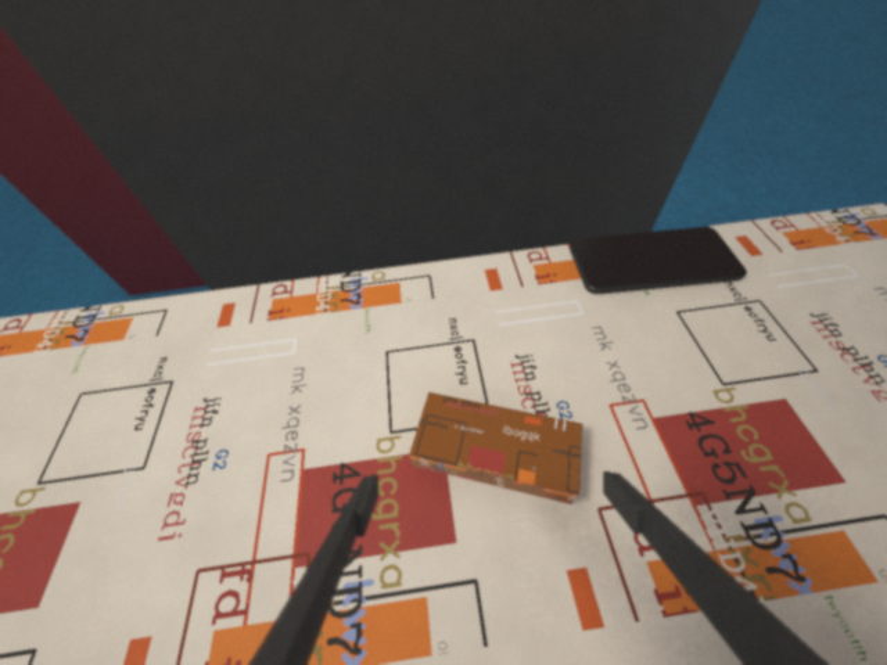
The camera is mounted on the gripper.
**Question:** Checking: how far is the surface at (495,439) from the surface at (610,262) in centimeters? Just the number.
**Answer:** 21

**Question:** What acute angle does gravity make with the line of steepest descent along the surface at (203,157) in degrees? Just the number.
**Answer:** 0

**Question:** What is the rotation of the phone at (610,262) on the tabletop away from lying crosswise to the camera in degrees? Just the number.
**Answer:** 5

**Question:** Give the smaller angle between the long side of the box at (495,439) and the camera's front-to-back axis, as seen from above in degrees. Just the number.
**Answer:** 72

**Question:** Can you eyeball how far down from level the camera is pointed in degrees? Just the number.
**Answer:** 54

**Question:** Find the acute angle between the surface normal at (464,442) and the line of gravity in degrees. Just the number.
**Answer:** 0

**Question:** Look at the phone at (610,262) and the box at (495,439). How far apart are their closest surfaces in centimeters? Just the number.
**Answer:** 14

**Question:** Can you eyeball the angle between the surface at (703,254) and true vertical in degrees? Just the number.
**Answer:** 90

